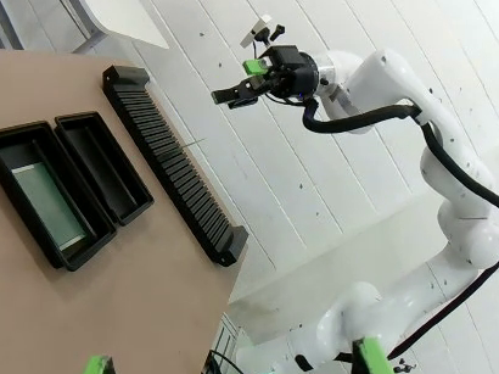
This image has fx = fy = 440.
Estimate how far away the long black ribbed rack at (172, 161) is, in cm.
90.3
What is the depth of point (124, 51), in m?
2.000
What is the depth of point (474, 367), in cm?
207.4
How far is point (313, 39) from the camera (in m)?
1.851
